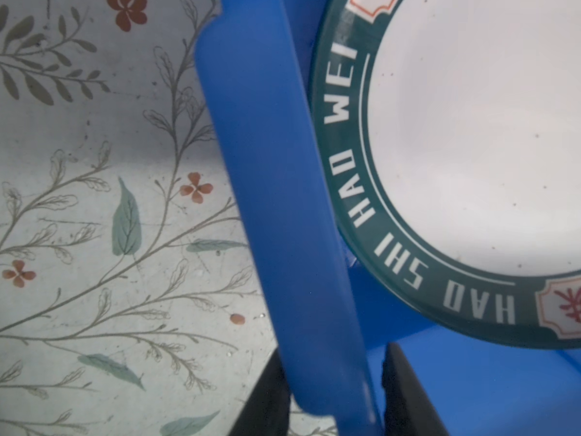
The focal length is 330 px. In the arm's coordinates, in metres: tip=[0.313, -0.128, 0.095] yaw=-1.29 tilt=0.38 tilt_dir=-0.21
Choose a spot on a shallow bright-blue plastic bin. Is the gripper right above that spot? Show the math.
Shallow bright-blue plastic bin: pixel (251, 135)
Spot straight below the gripper: (331, 364)
Error right in the image ~ -0.020 m
Error up in the image ~ 0.062 m
Image right, in the arm's axes = (cos(yaw), sin(yaw)) = (cos(-1.29), sin(-1.29)) = (0.277, -0.961)
Image up, in the arm's axes = (-sin(yaw), cos(yaw)) = (0.961, 0.277)
Move = error right * image right + error up * image up = -0.020 * (0.277, -0.961) + 0.062 * (0.961, 0.277) = (0.054, 0.036) m
Target = tip + move = (0.313, -0.128) + (0.054, 0.036) = (0.367, -0.092) m
Length of the move = sqrt(0.054**2 + 0.036**2) = 0.065 m
Lined up (within 0.02 m)? 0.065 >= 0.02, so no
